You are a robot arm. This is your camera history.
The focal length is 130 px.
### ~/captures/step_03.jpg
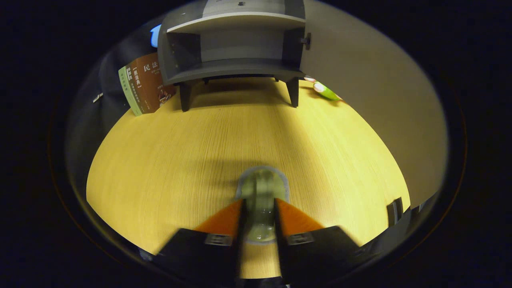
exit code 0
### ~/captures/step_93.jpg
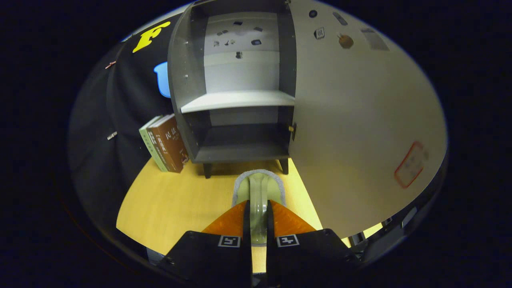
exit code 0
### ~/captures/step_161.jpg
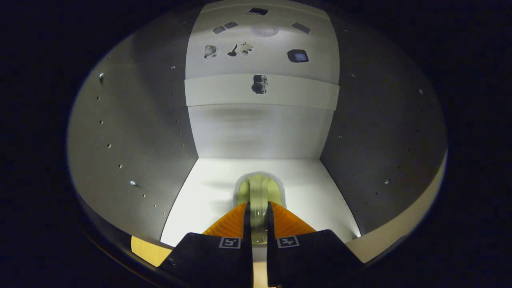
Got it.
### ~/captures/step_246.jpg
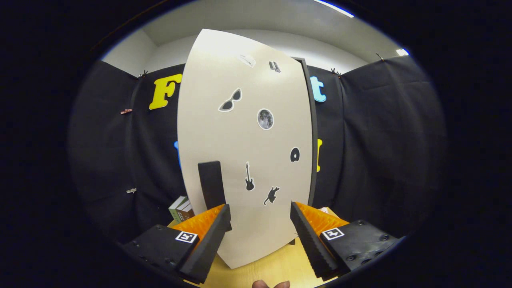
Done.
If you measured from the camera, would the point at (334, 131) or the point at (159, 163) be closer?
The point at (159, 163) is closest.

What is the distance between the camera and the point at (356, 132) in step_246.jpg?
About 901 mm.

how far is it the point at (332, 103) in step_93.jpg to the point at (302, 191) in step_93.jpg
Estimated: 349 mm.

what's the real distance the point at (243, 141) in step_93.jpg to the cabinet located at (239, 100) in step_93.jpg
roughly 201 mm

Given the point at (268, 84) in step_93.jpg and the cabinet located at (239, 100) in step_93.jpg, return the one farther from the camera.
It would be the point at (268, 84) in step_93.jpg.

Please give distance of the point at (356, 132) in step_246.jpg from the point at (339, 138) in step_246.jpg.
About 186 mm apart.

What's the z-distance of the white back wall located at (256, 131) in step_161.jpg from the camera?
Roughly 288 mm.

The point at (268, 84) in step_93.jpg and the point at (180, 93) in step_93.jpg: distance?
Roughly 391 mm in a straight line.

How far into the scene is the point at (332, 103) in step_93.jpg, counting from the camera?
Approximately 182 mm.

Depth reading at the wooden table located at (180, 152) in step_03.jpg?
Maybe 228 mm.

